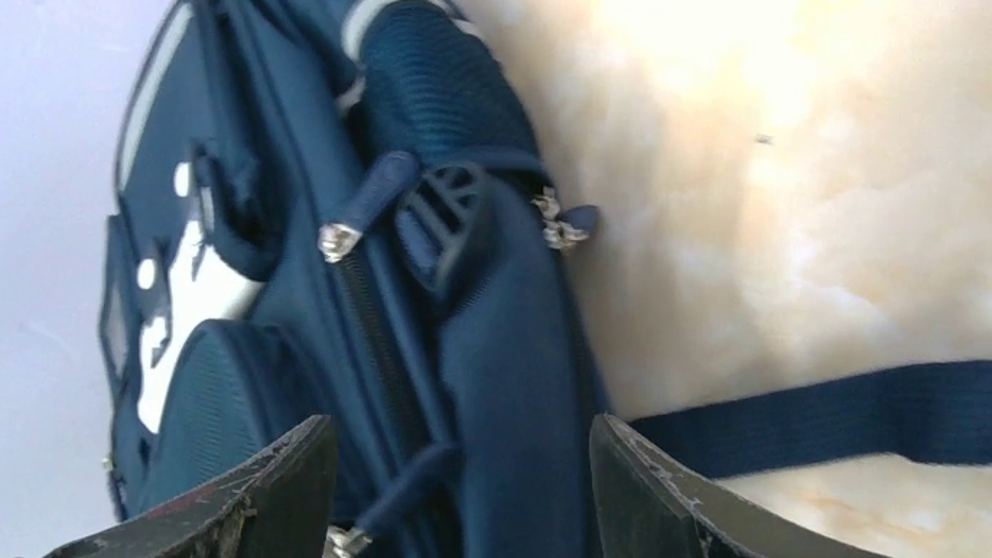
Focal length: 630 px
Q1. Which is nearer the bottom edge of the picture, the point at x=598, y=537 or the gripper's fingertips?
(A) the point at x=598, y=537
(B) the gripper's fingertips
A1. (A)

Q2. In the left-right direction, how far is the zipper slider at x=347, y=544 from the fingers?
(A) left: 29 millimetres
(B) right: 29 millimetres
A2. (A)

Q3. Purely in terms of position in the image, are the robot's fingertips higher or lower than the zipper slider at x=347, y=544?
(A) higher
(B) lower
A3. (A)

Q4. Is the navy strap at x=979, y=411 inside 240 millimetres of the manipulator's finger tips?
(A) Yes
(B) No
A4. (A)

